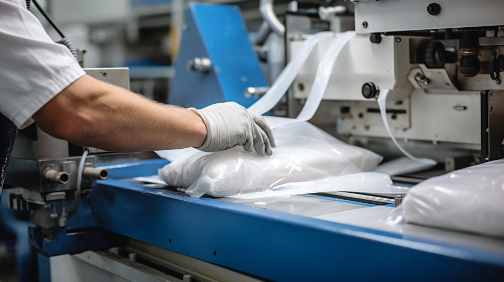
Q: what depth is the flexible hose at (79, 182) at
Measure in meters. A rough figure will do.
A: Its depth is about 1.47 meters.
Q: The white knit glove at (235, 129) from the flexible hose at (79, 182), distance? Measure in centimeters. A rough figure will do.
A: It's about 31 centimeters.
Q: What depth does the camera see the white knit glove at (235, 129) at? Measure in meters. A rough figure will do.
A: About 1.34 meters.
